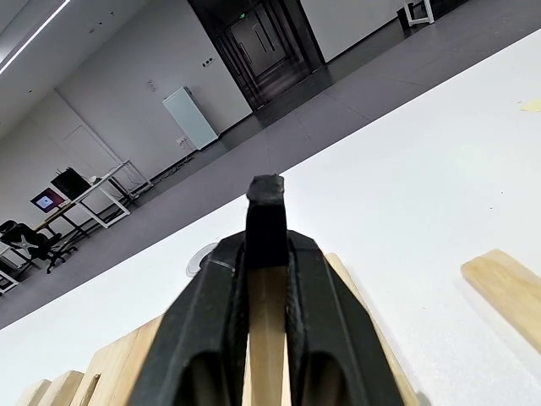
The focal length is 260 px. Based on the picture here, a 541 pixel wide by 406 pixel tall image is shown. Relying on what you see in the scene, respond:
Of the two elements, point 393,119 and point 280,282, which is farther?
point 393,119

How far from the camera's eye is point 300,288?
0.065 metres

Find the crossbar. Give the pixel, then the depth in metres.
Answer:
(265,337), 0.077 metres

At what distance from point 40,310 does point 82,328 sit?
0.915ft

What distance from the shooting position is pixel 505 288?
128mm

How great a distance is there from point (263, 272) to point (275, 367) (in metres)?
0.033

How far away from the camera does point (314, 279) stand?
0.068 m

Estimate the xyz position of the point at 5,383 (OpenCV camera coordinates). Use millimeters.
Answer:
(-396, 248, 370)

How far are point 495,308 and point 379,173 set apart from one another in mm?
179

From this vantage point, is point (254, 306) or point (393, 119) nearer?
point (254, 306)

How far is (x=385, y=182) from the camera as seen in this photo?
0.863ft

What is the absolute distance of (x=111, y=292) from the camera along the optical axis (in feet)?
1.388

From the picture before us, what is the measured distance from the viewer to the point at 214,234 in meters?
0.380

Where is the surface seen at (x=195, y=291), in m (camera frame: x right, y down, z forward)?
(-0.019, 0.019, 0.066)

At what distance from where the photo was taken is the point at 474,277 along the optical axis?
14.0 centimetres

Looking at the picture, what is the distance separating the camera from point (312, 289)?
0.065 m

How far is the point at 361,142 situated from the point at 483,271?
0.841 feet

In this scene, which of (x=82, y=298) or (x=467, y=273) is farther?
(x=82, y=298)
